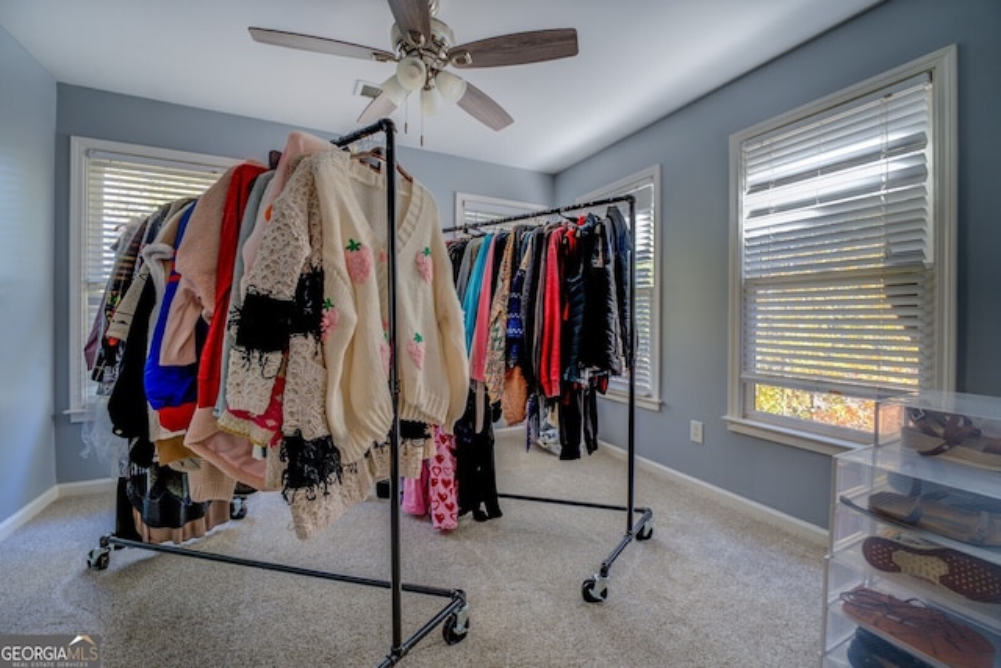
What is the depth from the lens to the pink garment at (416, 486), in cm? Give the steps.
Edge pixels: (423, 460), (423, 517)
True size across the line of sight ≈ 31.3 cm
Size in pixels = 517 − 460 = 57 px
Focal length ≈ 410 px
Depth = focal length × true size / size in pixels = 410 × 31.3 / 57 = 225.1 cm
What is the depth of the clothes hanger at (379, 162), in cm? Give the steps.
Edge pixels: (353, 152), (414, 181)
True size across the line of sight ≈ 20.2 cm
Size in pixels = √((414 − 353)² + (181 − 152)²) = 68 px
Depth = focal length × true size / size in pixels = 410 × 20.2 / 68 = 121.8 cm
